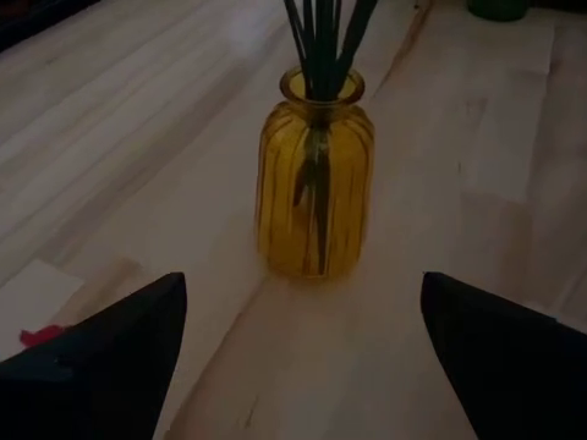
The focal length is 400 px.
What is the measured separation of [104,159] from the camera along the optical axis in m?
0.305

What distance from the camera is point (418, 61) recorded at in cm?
41.0

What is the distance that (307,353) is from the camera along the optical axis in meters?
0.209

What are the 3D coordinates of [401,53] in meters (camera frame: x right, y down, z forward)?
(0.112, -0.174, 0.421)

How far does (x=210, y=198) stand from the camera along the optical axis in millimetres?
280

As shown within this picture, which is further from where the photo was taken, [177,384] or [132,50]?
[132,50]

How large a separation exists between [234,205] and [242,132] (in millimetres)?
82

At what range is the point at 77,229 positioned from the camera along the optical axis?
0.258m

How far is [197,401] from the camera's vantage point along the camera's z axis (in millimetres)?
191

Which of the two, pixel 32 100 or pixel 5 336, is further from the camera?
pixel 32 100

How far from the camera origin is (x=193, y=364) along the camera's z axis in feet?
0.664

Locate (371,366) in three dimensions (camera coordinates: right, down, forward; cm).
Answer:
(4.0, 7.5, 20.5)

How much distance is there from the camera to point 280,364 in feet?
0.670

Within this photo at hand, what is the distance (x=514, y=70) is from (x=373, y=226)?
10.27 inches

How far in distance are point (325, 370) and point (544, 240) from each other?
16.9 centimetres

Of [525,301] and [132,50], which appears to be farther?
[132,50]

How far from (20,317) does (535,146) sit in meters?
0.382
